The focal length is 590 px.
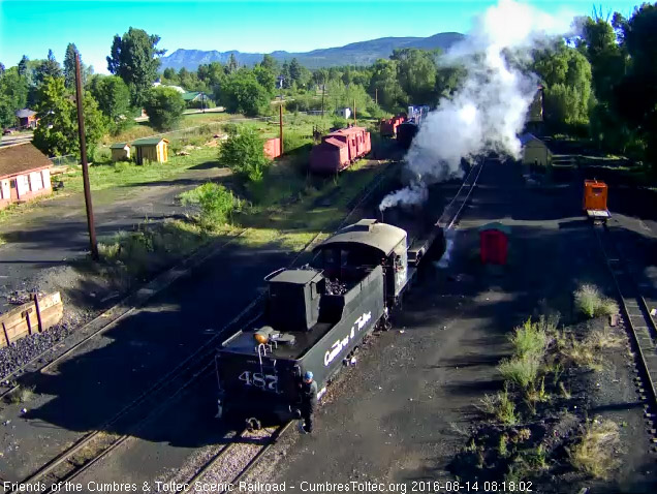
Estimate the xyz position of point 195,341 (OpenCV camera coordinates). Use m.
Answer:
(-3.76, 2.68, 16.67)

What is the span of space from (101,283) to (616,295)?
690 inches

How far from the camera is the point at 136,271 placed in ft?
73.0

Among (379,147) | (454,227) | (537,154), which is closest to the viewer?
(454,227)

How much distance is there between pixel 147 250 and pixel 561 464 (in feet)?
59.1

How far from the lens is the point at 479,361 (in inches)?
592

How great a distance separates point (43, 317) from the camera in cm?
1762

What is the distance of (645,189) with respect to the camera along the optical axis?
120ft

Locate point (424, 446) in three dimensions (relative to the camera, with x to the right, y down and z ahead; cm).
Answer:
(187, 391, 1152)

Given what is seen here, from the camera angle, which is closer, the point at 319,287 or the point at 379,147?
the point at 319,287

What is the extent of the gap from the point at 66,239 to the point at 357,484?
66.3 feet

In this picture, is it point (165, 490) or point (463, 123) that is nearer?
point (165, 490)

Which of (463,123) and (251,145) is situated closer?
(463,123)

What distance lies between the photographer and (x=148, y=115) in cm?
7094

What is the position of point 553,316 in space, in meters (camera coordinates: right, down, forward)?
(6.59, 2.04, 17.25)

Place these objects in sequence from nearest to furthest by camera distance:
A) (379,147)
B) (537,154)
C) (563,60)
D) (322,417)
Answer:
(322,417)
(537,154)
(379,147)
(563,60)

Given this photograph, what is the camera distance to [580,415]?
12.1 metres

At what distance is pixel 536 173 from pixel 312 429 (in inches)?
1319

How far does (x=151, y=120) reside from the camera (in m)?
70.8

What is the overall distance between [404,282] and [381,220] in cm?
875

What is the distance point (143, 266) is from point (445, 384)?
530 inches

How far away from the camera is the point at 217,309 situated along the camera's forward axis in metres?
19.0

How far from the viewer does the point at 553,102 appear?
2485 inches
